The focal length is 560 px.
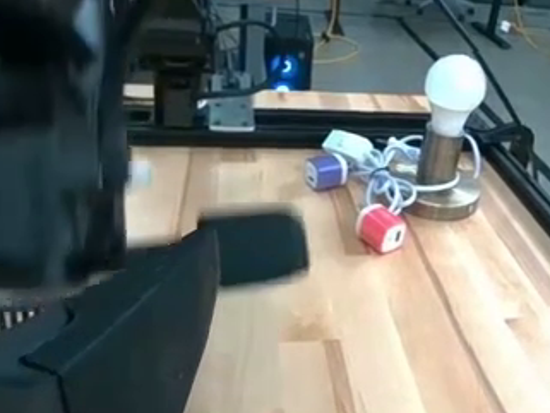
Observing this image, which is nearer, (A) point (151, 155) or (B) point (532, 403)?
(B) point (532, 403)

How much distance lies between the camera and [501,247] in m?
0.50

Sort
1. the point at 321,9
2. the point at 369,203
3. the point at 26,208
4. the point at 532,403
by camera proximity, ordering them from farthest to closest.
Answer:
the point at 321,9 > the point at 369,203 > the point at 532,403 > the point at 26,208

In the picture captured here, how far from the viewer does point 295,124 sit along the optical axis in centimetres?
70.2

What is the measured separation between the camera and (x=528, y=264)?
0.48 meters

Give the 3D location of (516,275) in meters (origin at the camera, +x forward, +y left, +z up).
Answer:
(0.470, -0.211, -0.060)

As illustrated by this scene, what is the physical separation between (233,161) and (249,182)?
1.87 inches

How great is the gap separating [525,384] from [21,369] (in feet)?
1.24

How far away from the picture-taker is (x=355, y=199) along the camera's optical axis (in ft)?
1.85

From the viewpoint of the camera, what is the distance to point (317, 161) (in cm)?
57.2

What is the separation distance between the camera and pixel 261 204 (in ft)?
1.81

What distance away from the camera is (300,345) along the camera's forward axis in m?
0.40

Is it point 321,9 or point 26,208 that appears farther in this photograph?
point 321,9

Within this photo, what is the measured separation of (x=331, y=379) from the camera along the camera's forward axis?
374 millimetres

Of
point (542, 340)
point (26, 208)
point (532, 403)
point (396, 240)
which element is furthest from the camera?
point (396, 240)

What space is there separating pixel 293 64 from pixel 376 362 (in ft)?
6.65

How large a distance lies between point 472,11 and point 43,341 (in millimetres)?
4992

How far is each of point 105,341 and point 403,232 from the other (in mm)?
438

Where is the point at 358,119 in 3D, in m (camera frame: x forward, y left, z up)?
(0.714, -0.110, 0.113)

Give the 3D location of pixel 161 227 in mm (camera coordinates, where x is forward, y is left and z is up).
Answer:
(516, 97, -17)

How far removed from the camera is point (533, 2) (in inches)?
171.56

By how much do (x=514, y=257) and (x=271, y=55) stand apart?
1.91 m

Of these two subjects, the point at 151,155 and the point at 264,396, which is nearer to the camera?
the point at 264,396
